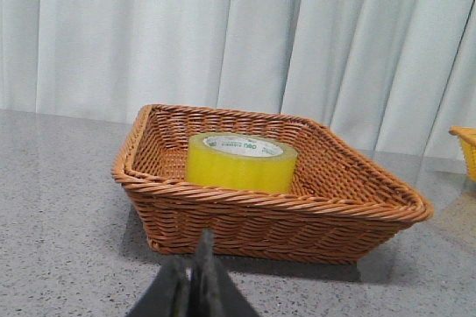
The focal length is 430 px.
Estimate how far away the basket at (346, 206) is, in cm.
32.8
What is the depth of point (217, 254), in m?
0.35
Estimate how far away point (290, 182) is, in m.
0.43
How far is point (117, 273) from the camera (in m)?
0.31
